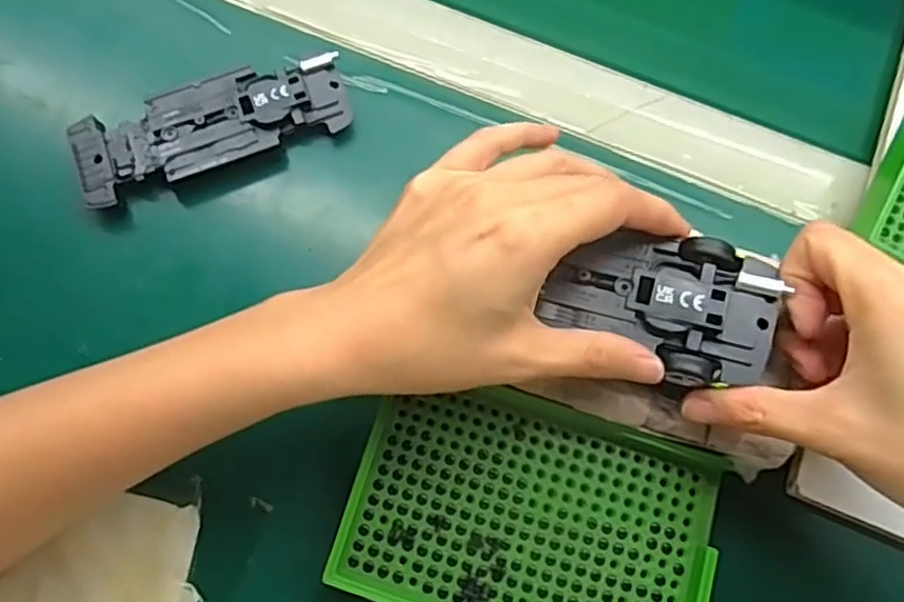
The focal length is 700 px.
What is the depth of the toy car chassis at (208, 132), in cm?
32.6
